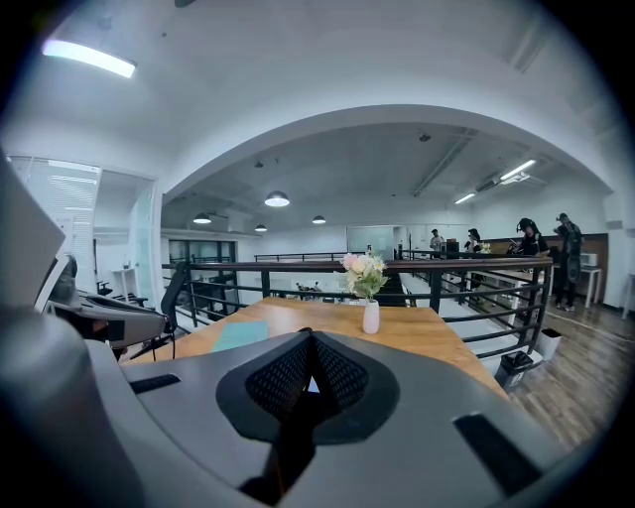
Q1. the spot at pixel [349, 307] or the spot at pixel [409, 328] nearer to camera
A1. Of the spot at pixel [409, 328] and the spot at pixel [349, 307], the one nearer the lens is the spot at pixel [409, 328].

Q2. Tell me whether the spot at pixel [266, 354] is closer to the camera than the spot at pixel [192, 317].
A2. yes

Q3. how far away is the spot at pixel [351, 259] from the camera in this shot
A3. From the lens, the spot at pixel [351, 259] is about 43.8 centimetres away.

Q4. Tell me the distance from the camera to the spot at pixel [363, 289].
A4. Relative to the camera, the spot at pixel [363, 289] sits at a depth of 45.8 centimetres.

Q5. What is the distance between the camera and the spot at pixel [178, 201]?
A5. Seen from the camera, the spot at pixel [178, 201] lies at a depth of 357.9 centimetres.

